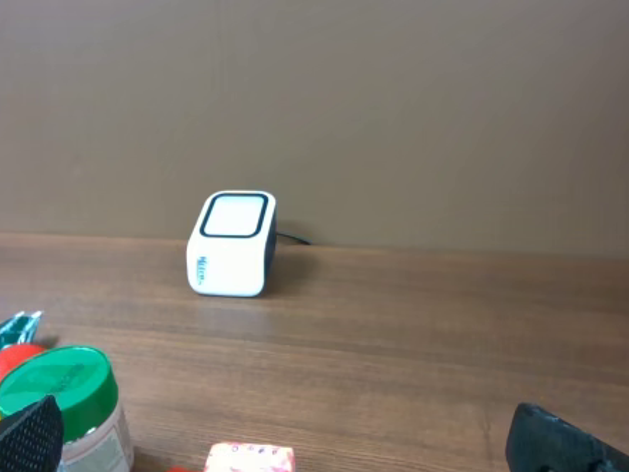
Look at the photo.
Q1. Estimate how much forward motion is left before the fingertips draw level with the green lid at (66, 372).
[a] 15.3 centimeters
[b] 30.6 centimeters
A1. a

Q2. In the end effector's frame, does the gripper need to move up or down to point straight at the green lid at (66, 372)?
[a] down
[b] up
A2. a

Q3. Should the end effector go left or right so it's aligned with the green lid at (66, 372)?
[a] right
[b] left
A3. b

